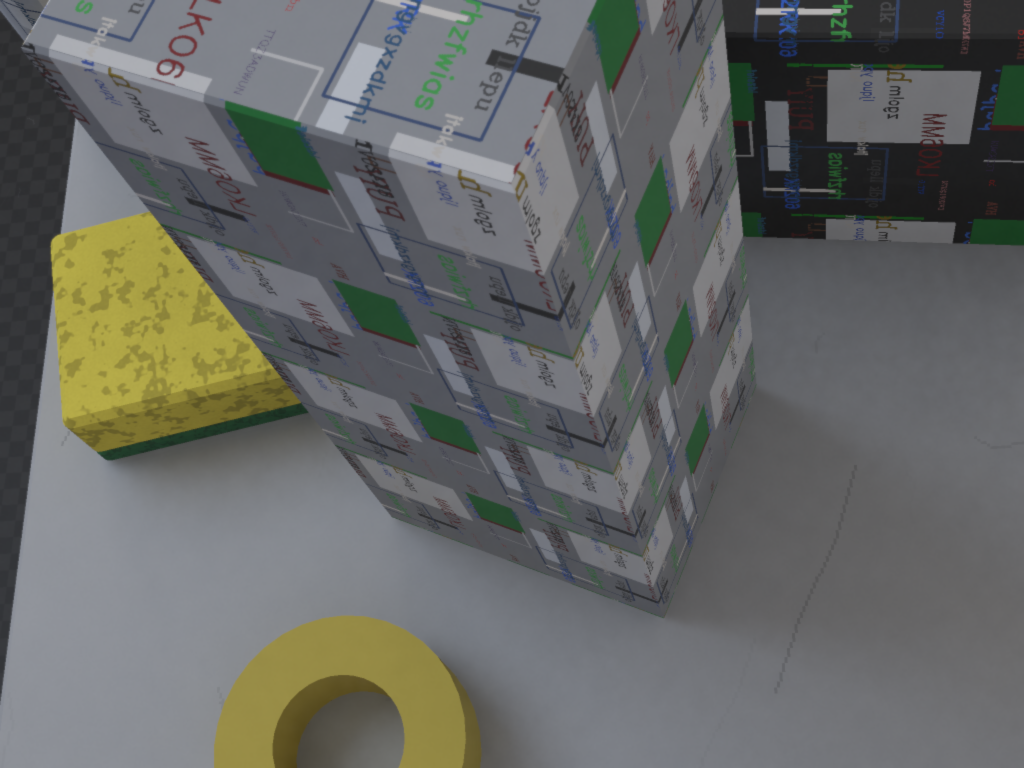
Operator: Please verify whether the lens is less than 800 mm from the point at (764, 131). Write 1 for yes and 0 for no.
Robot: 1
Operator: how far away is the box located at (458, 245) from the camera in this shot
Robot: Approx. 218 mm.
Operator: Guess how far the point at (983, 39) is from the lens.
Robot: Approx. 328 mm.
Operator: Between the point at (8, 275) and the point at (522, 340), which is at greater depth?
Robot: The point at (8, 275).
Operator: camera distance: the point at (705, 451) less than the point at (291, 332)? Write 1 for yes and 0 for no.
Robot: 0
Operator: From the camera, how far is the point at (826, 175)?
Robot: Approx. 387 mm.
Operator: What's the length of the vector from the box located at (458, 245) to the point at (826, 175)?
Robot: Approx. 191 mm.
